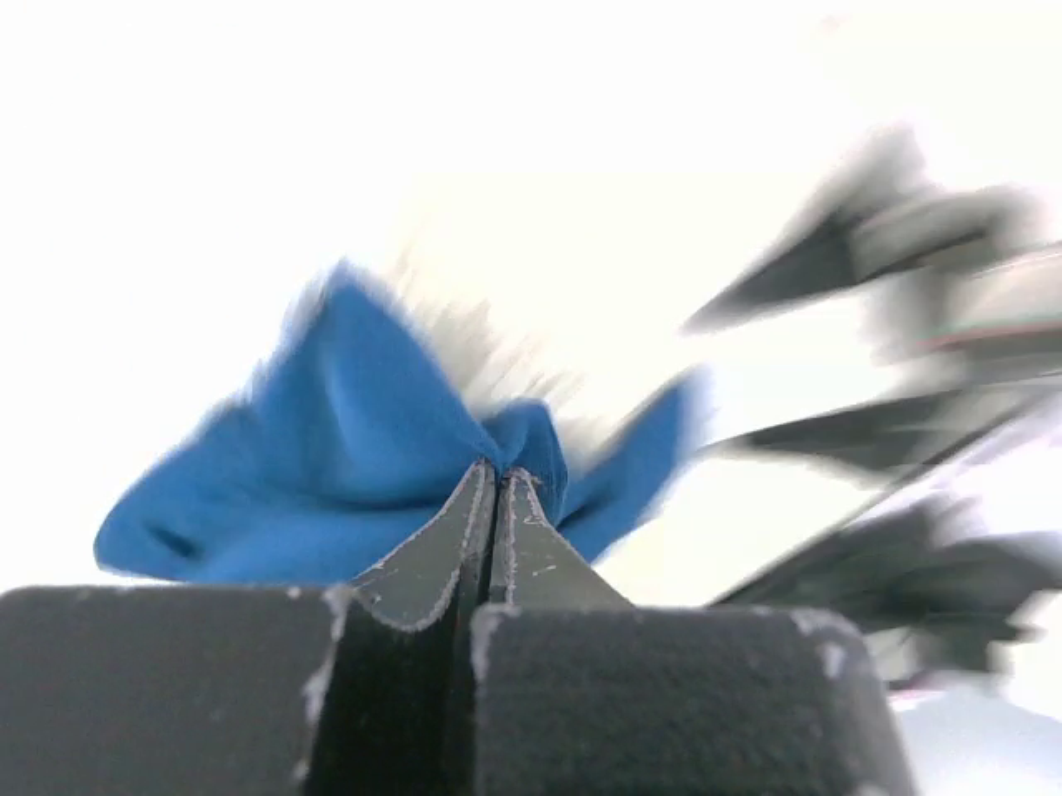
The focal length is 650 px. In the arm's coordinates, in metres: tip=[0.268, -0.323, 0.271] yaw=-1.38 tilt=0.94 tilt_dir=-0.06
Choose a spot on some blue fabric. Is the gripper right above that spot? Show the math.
Blue fabric: pixel (307, 480)
Spot straight below the gripper: (393, 441)
Error right in the picture ≈ -0.042 m
Error up in the picture ≈ -0.022 m
Picture right, in the arm's axes = (cos(yaw), sin(yaw)) = (cos(-1.38), sin(-1.38)) = (0.190, -0.982)
Picture up, in the arm's axes = (-sin(yaw), cos(yaw)) = (0.982, 0.190)
Move = error right * picture right + error up * picture up = -0.042 * (0.190, -0.982) + (-0.022) * (0.982, 0.190) = (-0.030, 0.037) m
Goal = tip + move = (0.268, -0.323) + (-0.030, 0.037) = (0.238, -0.286) m
Distance to move = sqrt((-0.030)^2 + 0.037^2) = 0.048 m
Lined up (within 0.02 m)? 0.048 >= 0.02, so no
